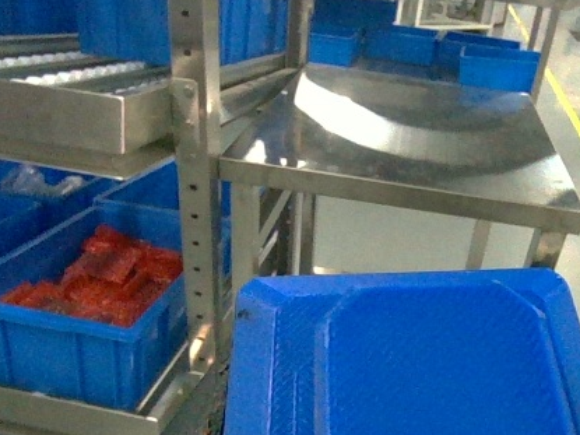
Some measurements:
Operator: What's the range from the camera to point [485, 358]?
(a) 31 millimetres (b) 67 millimetres (c) 14 millimetres
Robot: b
Operator: What distance is there between the rack post at [194, 119] and point [98, 220]?
(a) 695 millimetres (b) 2673 millimetres (c) 5242 millimetres (d) 1363 millimetres
Robot: a
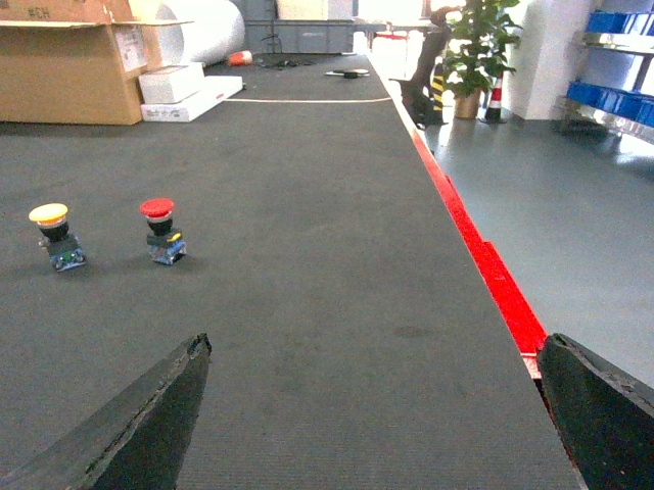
Operator: What's the range from the camera to point [337, 276]?
(a) 849 millimetres (b) 308 millimetres (c) 511 millimetres
Robot: c
Operator: What distance is there between point [295, 370] and point [59, 325]?
(a) 257 millimetres (b) 133 millimetres
Robot: a
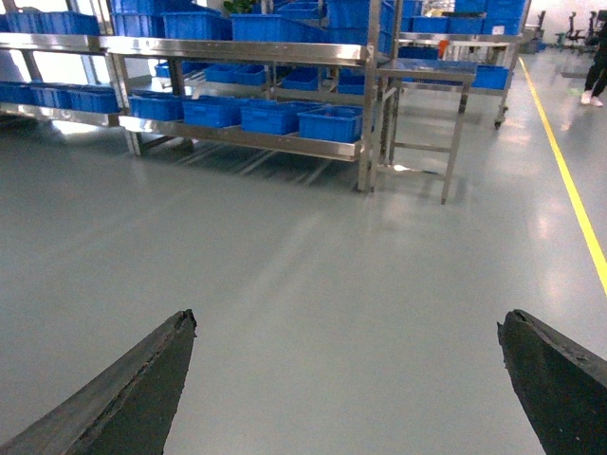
Operator: What's the range from the camera to point [266, 22]?
(a) 2220 millimetres (b) 5410 millimetres (c) 8446 millimetres (d) 3466 millimetres
Robot: a
Operator: What distance is there between point [260, 21] and point [106, 45]?
(a) 310 millimetres (b) 1196 millimetres (c) 608 millimetres (d) 2350 millimetres
Robot: b
